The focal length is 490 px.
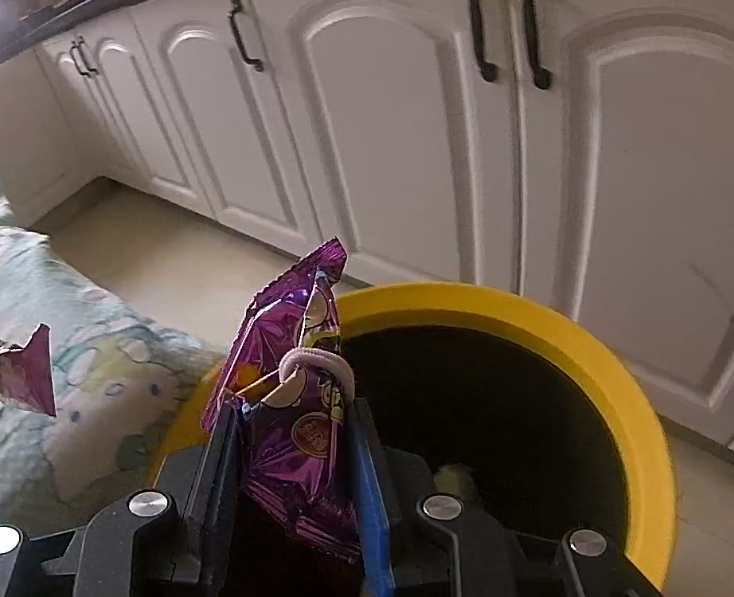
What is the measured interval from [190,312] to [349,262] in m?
0.449

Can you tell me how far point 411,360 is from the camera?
1.051 feet

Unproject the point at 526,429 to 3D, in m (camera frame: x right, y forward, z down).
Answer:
(0.107, 0.302, 0.085)

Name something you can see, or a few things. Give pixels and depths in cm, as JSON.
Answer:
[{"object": "purple packet", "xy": [299, 406], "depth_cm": 11.3}]

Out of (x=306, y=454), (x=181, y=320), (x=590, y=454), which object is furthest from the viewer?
(x=181, y=320)

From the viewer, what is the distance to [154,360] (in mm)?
261

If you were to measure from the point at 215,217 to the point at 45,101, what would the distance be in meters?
0.886

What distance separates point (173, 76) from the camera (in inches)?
34.05

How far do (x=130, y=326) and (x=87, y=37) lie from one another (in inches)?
44.56

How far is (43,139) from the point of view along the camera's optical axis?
4.540 feet

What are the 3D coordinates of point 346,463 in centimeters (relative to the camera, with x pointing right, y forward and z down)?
(-0.4, 10.9, 3.8)

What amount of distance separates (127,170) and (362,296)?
1.377 metres

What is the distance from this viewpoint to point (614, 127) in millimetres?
424

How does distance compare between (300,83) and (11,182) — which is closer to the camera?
(300,83)

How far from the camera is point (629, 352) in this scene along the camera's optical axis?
0.597 m

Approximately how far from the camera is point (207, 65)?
2.540 feet

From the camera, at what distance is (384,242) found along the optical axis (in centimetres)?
80.7
